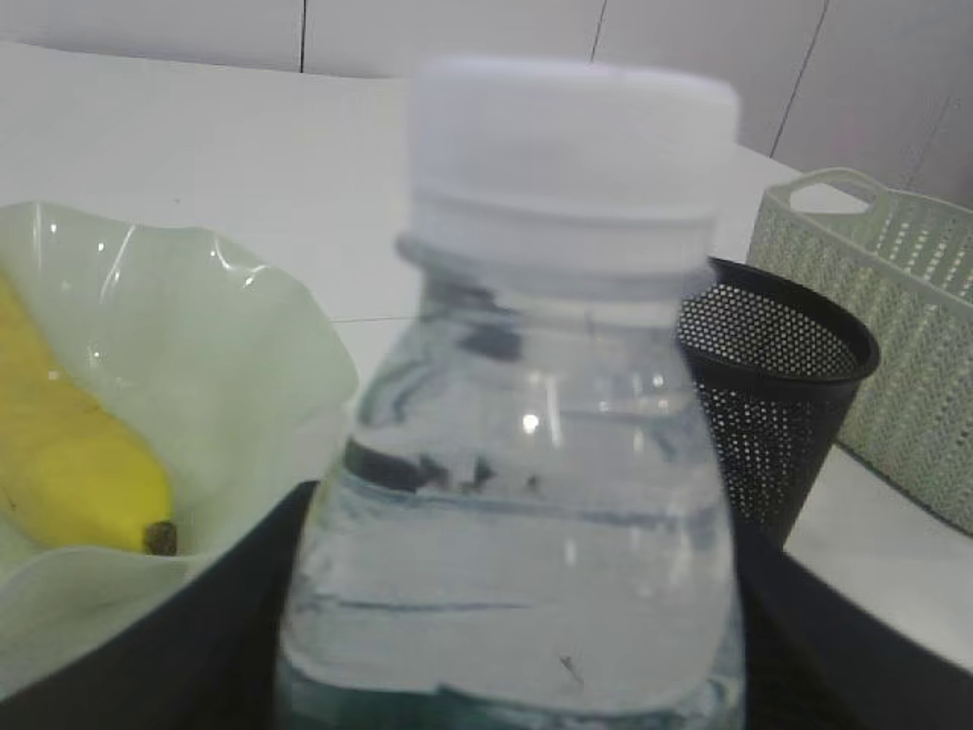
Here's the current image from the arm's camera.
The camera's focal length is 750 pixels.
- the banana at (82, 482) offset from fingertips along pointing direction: 8 cm
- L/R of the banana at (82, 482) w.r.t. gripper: Left
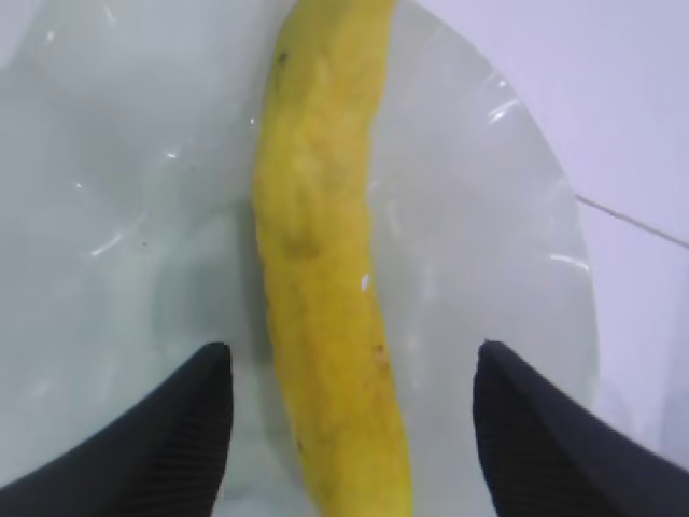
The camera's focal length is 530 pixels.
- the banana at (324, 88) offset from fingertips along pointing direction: 8 cm
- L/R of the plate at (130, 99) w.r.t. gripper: Left
